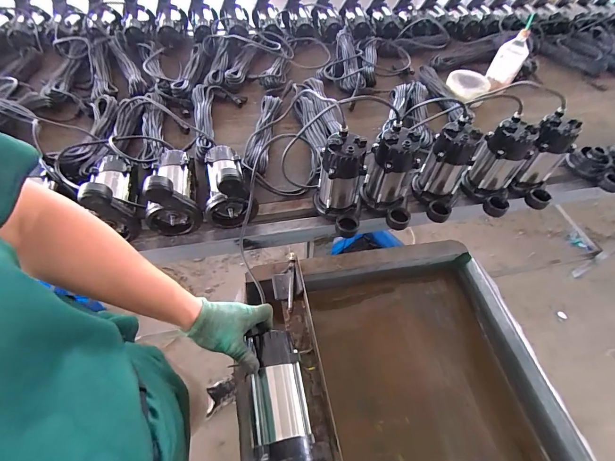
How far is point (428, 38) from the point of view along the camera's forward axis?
4.310ft

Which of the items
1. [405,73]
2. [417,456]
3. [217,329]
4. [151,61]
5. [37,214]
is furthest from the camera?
[405,73]

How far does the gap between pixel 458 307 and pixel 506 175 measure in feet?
1.182

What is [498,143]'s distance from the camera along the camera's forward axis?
28.99 inches

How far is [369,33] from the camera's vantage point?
126.3 centimetres

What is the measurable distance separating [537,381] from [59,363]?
2.524 ft

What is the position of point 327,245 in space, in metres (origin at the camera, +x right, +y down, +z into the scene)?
(0.055, 0.042, 0.864)

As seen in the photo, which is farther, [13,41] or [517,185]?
[13,41]

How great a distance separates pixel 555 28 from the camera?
1362mm

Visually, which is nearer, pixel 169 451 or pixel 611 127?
pixel 169 451

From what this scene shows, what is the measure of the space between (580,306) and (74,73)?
2311 mm

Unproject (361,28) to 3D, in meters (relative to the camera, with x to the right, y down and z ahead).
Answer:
(0.218, -0.815, 1.268)

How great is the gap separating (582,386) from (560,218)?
0.830 m

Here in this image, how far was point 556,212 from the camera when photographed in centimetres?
169.8

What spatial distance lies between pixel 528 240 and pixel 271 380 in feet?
6.183

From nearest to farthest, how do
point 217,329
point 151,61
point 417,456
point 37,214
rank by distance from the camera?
point 37,214
point 217,329
point 417,456
point 151,61

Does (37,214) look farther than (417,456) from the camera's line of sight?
No

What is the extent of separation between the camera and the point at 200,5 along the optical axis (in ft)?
4.015

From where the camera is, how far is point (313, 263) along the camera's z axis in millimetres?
721

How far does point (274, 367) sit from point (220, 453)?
34.52 inches

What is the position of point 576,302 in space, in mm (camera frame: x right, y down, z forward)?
(1294, 346, 1515)

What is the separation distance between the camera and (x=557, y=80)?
1.208 meters

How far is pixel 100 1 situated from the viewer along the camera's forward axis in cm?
112.7
